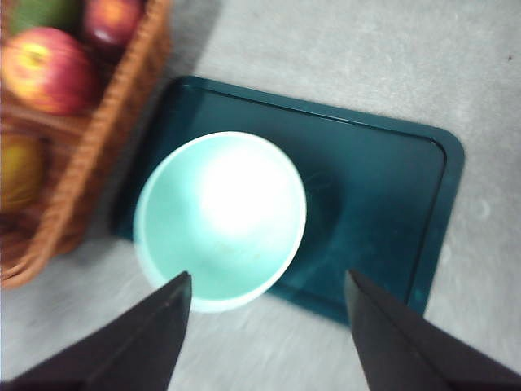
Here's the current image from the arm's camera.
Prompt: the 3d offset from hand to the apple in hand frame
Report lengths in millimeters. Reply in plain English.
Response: To get to the apple: 183 millimeters left, 57 millimeters up and 213 millimeters forward.

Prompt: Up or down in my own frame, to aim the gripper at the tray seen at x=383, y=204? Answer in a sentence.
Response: In gripper coordinates, pointing straight at the tray seen at x=383, y=204 requires the gripper to move down.

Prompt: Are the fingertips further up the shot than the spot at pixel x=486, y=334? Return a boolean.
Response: True.

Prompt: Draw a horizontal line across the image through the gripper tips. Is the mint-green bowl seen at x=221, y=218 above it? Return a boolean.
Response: True.

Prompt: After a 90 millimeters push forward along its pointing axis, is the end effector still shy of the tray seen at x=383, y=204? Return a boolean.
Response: true

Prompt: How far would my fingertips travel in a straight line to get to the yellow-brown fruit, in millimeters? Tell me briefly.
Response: 284 millimeters.

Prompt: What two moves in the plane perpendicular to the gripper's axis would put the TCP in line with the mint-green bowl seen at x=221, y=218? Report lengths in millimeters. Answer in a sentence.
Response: To center the mint-green bowl seen at x=221, y=218 on the tool axis, the gripper moves 39 millimeters left and 58 millimeters down.

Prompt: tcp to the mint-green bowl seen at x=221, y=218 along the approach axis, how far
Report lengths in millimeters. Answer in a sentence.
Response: The mint-green bowl is 174 millimeters ahead.

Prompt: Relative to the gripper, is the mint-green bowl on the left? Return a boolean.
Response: true

